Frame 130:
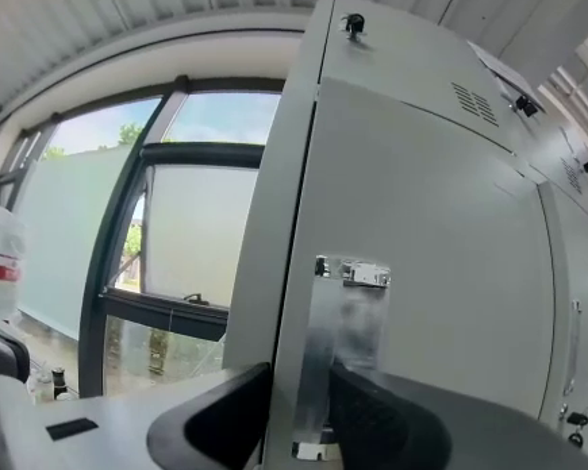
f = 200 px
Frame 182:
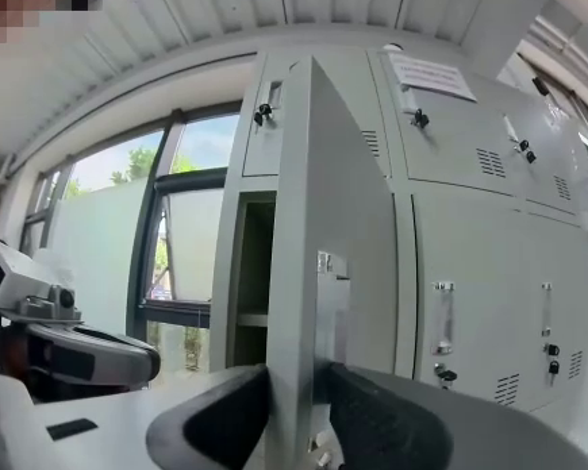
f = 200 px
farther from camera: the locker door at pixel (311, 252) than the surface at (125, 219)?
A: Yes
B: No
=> B
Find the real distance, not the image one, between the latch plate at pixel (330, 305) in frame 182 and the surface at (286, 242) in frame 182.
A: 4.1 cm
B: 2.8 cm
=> A
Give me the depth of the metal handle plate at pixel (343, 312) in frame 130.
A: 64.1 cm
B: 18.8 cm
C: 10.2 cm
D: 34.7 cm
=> C
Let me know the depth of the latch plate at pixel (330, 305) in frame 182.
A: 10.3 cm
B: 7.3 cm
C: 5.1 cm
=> A
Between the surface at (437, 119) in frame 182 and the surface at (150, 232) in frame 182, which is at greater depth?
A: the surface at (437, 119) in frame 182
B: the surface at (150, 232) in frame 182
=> B
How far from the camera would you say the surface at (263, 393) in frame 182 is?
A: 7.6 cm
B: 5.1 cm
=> A
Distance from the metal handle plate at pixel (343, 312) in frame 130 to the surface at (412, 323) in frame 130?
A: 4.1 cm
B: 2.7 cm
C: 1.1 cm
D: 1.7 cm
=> A
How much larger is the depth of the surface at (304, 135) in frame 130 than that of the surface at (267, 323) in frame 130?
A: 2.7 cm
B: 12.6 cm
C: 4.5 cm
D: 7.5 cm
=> C
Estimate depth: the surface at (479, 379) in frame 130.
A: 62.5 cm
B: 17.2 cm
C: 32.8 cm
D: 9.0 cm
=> D
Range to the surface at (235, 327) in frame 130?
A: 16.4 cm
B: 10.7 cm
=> B
